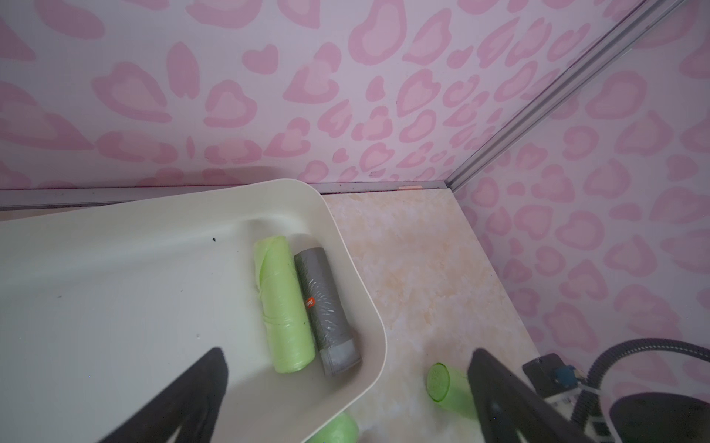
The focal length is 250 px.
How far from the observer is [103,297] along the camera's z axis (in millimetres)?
258

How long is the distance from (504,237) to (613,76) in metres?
0.33

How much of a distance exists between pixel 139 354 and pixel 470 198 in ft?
2.26

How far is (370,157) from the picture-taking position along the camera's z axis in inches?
18.31

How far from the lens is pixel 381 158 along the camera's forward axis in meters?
0.48

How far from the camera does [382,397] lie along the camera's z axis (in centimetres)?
33.1

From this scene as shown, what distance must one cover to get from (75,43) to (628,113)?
72.1 centimetres

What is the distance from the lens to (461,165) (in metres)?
0.62

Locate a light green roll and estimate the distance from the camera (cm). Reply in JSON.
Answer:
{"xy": [286, 306], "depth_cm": 28.3}

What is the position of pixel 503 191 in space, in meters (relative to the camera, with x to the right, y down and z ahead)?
(0.366, -0.063, 0.583)

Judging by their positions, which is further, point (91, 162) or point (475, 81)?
point (475, 81)

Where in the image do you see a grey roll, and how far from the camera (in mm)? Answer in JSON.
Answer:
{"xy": [325, 306], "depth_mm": 310}

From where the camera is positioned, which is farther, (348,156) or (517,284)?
(517,284)

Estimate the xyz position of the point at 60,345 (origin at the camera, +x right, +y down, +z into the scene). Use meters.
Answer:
(-0.267, 0.109, 0.230)

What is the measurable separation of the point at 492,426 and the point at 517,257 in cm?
59.7

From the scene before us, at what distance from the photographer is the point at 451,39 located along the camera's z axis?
317 mm

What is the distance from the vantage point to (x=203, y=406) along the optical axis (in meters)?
0.08

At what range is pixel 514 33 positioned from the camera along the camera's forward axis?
34.1cm

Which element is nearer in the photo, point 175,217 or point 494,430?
point 494,430
